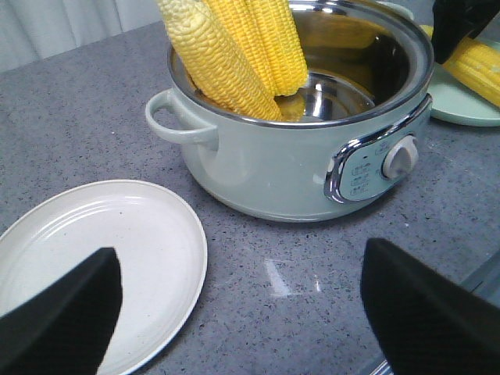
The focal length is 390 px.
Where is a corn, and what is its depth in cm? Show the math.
Position in the image: (217, 66)
Endpoints: (191, 77), (238, 46)
Apparent size = √((238 - 191)² + (77 - 46)²) = 56 px
Physical size ≈ 4.5 cm
Depth = focal length × physical size / apparent size = 390 × 4.5 / 56 = 31.3 cm
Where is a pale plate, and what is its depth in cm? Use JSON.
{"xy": [153, 230], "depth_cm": 38.0}
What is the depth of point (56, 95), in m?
0.570
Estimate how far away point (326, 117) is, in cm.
45.3
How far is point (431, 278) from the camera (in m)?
0.092
